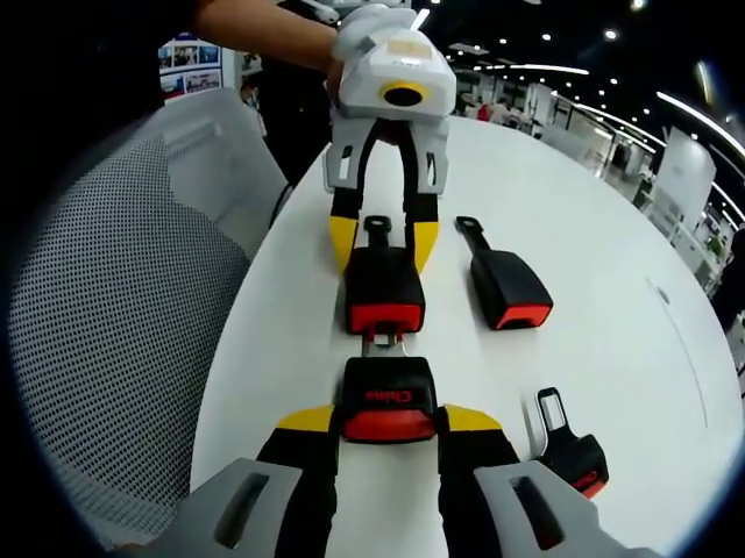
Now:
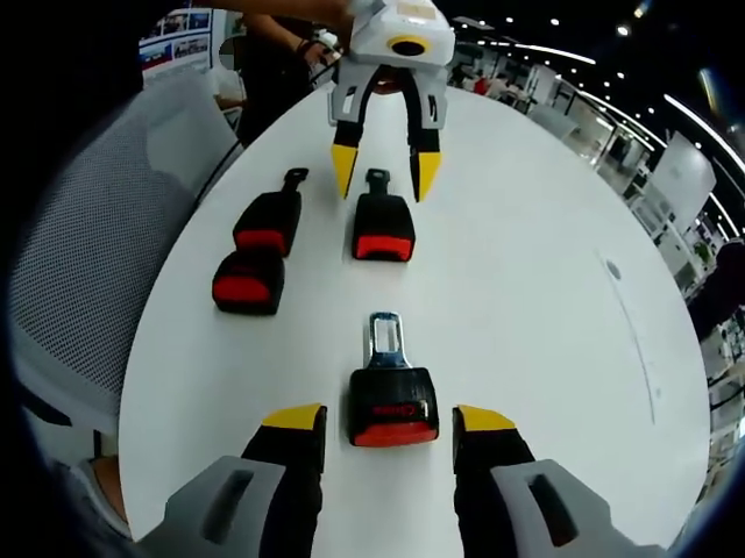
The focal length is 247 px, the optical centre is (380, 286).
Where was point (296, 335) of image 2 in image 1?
hidden
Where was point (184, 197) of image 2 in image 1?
[228, 245]
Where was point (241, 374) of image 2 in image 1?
[396, 491]
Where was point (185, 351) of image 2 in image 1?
hidden
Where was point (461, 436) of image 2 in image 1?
on the gripper
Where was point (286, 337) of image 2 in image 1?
hidden
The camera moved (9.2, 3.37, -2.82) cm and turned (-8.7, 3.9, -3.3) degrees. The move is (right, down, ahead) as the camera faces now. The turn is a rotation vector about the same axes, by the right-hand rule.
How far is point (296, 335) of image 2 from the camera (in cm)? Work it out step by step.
In image 1: hidden, so can't triangulate
Depth ≈ 16.7 cm
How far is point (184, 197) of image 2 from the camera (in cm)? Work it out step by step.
In image 1: (228, 245)
Lens distortion: too large to triangulate
Depth ≈ 26.2 cm
